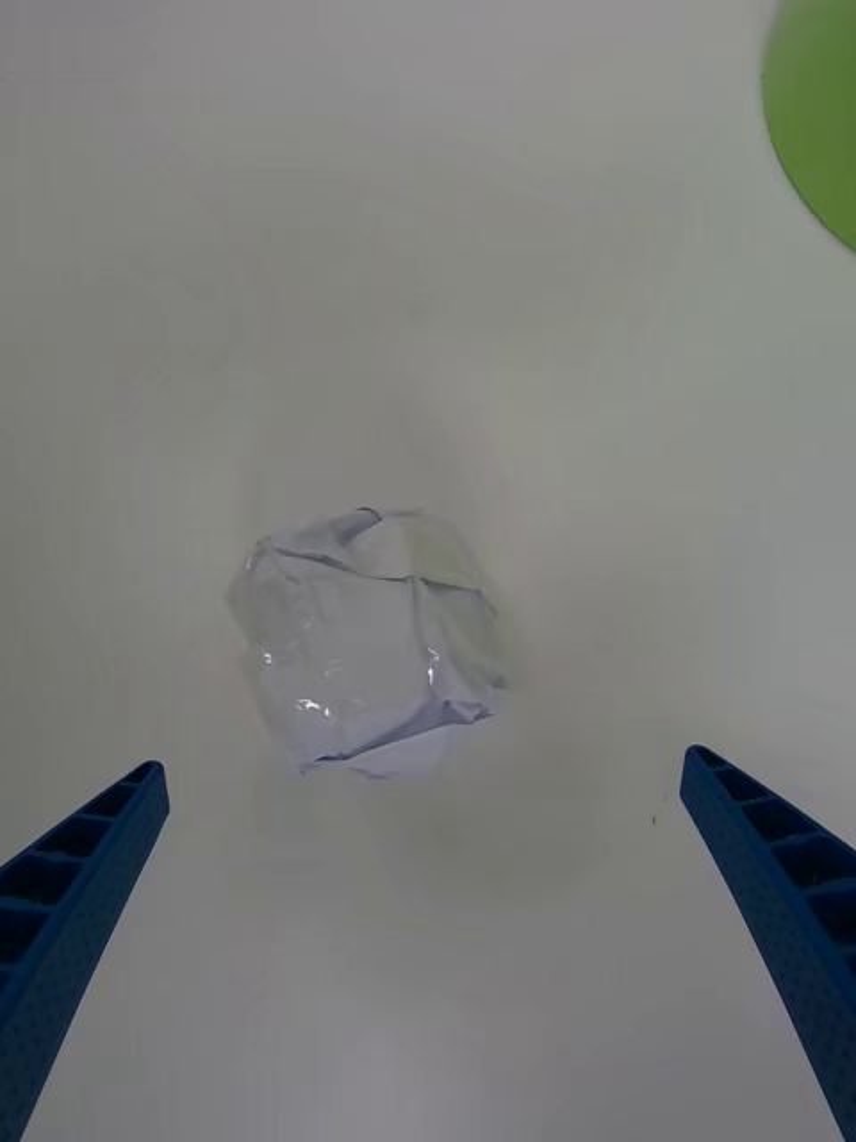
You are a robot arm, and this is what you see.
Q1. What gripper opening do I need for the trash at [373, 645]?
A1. 6.3 cm.

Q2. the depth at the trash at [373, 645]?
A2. 16.8 cm.

